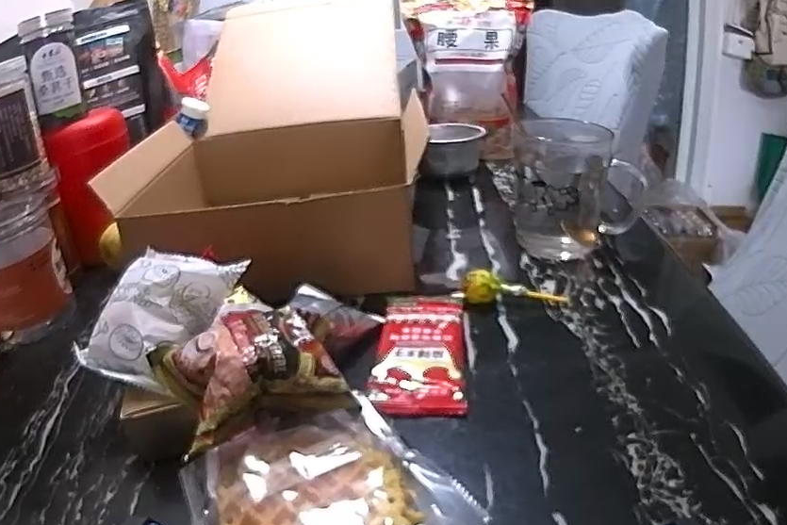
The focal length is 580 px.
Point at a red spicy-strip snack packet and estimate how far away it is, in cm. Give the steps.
Pixel: (421, 346)
Edge pixels: (378, 358), (465, 356)
Size in pixels = √((465 − 378)² + (358 − 356)²) = 87 px
Actual size ≈ 5.5 cm
Depth = focal length × actual size ÷ size in pixels = 580 × 5.5 ÷ 87 = 36.7 cm
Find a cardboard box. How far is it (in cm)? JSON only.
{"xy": [301, 172], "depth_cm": 62.5}
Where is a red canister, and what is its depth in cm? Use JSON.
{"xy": [91, 141], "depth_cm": 47.5}
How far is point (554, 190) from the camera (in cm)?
44.3
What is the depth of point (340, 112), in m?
0.599
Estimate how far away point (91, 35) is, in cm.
51.6
